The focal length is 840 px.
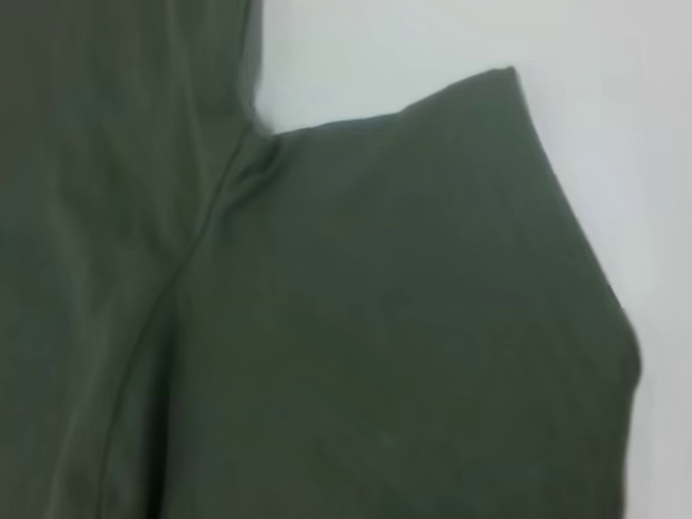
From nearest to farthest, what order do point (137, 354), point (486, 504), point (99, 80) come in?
point (486, 504)
point (137, 354)
point (99, 80)

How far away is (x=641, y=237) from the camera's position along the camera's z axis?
22.7 cm

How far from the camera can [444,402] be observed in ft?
0.76

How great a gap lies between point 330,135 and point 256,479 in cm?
10.8

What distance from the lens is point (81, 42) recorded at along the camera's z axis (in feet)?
1.05

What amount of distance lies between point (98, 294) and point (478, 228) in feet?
0.41

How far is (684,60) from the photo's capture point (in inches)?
9.46

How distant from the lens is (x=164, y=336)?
0.26 m

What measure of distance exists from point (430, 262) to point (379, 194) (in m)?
0.03

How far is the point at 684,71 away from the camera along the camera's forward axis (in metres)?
0.24

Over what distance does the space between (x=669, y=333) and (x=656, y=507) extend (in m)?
0.04

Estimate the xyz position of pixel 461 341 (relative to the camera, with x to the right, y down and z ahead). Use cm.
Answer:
(3.2, 2.3, 23.6)

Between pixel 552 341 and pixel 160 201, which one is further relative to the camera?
pixel 160 201

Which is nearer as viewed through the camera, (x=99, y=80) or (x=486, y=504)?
(x=486, y=504)

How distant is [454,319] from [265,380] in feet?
0.19

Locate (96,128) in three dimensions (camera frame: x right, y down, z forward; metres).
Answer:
(-0.089, -0.047, 0.301)

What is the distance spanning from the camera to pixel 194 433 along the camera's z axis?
0.825 feet

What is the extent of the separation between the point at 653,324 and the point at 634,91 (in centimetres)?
6.8

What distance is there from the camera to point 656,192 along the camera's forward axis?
229mm

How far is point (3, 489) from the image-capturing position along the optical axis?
0.26 metres

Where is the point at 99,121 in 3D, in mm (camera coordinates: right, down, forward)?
(-88, -49, 301)

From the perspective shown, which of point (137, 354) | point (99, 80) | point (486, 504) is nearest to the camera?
point (486, 504)

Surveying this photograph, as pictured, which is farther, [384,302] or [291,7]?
[291,7]
